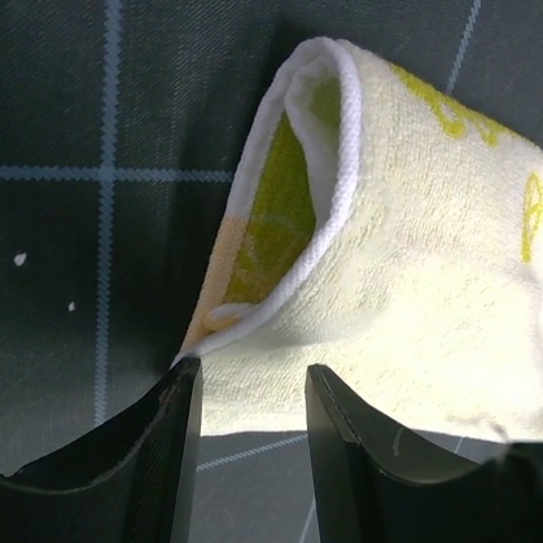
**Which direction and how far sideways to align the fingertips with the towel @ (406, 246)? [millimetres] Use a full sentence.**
Taken left-right from the claw, the towel @ (406, 246) is located 46 mm right.

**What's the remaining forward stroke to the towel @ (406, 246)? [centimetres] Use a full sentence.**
The forward distance from the fingertips along the approach axis to the towel @ (406, 246) is 3.1 cm.

